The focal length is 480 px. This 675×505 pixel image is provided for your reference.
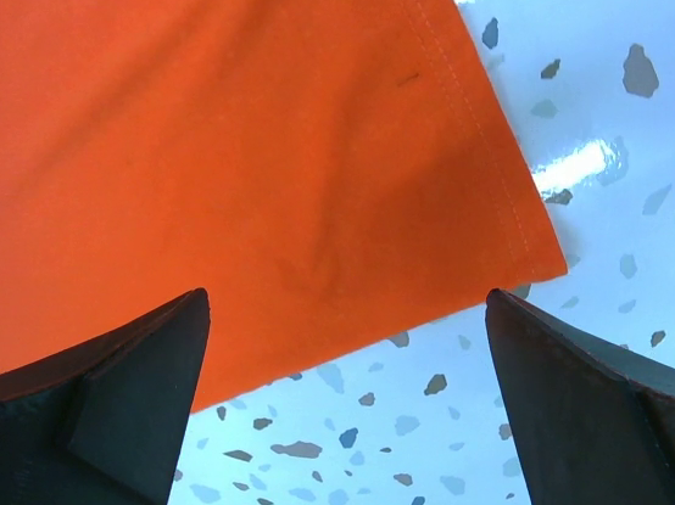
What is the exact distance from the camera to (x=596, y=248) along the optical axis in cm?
20.6

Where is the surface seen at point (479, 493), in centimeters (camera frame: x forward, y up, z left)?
(26.4, -13.4, -7.9)

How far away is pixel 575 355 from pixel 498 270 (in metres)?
0.131

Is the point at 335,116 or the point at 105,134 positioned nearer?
the point at 335,116

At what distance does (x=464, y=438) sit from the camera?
0.254 m

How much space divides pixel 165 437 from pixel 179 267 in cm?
15.0

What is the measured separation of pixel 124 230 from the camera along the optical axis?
256 millimetres

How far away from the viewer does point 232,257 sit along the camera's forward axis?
9.70 inches

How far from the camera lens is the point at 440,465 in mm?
263

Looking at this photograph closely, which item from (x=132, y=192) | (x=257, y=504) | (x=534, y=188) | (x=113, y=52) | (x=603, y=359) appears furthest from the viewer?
(x=257, y=504)

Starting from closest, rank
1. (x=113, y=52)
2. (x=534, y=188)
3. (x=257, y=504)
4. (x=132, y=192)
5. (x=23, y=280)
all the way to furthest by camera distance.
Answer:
(x=534, y=188)
(x=113, y=52)
(x=132, y=192)
(x=23, y=280)
(x=257, y=504)

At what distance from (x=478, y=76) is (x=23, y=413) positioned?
188 millimetres

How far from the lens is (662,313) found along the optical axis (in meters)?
0.210

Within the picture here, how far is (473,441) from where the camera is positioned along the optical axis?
0.832 feet

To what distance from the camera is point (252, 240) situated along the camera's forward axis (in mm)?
240

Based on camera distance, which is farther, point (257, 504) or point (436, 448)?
point (257, 504)

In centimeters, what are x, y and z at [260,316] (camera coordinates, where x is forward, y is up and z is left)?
(25.5, -3.4, 4.1)

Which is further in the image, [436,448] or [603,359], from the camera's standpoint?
[436,448]

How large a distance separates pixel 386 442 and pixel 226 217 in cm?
15.1

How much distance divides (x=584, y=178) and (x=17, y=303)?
0.316m

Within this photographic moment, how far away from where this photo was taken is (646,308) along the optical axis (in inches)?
8.28

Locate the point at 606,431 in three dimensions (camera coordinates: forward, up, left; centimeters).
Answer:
(8.0, -3.0, -4.6)

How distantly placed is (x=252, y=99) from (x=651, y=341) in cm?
21.3
